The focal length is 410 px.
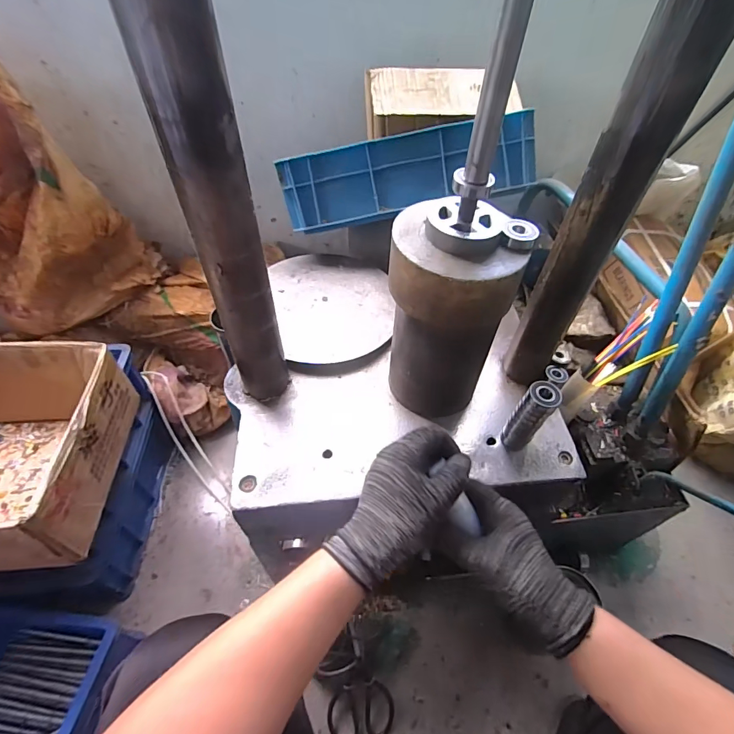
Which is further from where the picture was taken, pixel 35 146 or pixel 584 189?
pixel 35 146

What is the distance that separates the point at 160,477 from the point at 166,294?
421 mm

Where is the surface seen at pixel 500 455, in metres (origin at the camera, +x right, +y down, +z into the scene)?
(0.184, 0.120, 0.544)

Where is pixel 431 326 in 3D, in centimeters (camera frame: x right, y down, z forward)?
(7.4, -4.5, 45.0)

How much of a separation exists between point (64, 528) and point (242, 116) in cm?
81.6

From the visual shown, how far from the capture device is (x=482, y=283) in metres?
0.383

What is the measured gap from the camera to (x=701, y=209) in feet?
1.527

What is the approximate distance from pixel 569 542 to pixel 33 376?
98.9cm

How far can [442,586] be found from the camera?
817 millimetres

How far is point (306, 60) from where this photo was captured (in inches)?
32.58

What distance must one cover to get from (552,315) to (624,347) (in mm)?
184

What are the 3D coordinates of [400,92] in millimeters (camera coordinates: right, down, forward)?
(58, -449, 668)

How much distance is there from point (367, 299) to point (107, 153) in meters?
0.686

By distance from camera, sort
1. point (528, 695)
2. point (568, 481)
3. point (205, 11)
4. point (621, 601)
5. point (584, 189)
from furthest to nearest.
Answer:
point (621, 601) → point (528, 695) → point (568, 481) → point (584, 189) → point (205, 11)

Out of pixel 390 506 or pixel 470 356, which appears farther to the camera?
pixel 470 356

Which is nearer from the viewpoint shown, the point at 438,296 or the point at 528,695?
the point at 438,296

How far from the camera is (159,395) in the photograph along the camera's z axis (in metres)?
0.940

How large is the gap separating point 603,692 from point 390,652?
1.774ft

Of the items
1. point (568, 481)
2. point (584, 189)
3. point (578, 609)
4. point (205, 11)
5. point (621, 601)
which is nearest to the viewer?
point (205, 11)

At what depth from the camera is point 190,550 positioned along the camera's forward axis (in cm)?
90.3

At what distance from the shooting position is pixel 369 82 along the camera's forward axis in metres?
0.676

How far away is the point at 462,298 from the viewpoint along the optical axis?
39.9 cm

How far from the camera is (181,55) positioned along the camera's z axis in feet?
0.967
